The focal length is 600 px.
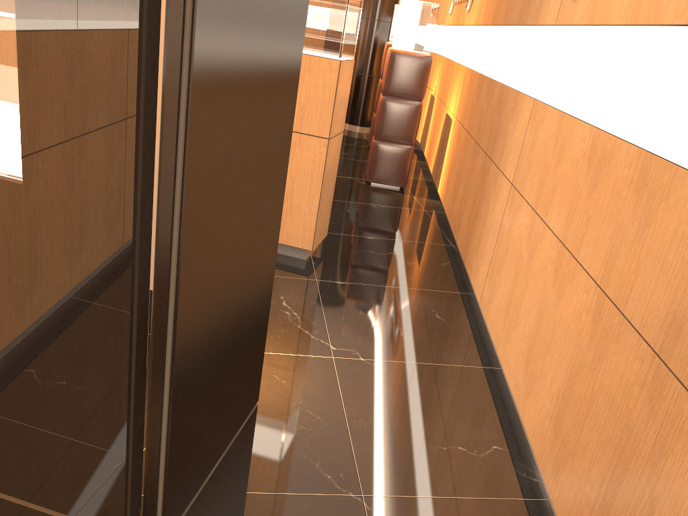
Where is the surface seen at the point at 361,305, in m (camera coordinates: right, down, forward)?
(0.12, 0.31, 3.90)

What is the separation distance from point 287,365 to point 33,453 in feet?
8.70

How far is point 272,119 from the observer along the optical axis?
921mm

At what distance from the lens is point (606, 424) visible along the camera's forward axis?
199cm

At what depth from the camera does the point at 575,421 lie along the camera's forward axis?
7.30 ft

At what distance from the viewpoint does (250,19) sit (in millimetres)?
753

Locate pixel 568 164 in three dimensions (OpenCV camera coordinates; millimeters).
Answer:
(1035, -430, 2752)

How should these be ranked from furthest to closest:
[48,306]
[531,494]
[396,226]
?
[396,226] → [531,494] → [48,306]

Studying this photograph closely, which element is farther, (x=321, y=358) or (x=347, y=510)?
(x=321, y=358)

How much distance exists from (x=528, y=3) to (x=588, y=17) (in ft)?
4.34

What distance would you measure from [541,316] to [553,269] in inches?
9.0

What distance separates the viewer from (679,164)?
182 cm

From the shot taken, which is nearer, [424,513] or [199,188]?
[199,188]

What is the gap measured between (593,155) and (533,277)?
727 millimetres

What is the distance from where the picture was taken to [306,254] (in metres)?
4.44

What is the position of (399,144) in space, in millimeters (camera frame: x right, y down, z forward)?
(620, -1274, 6663)

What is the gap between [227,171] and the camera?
0.79 meters

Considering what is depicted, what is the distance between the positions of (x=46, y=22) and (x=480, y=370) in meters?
3.22

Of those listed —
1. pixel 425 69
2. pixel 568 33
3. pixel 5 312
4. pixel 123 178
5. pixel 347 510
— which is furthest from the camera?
pixel 425 69

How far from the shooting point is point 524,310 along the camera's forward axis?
302 centimetres

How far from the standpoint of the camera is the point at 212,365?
3.01 ft

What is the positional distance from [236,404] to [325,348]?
7.35 ft

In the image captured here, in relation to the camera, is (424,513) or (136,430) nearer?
(136,430)
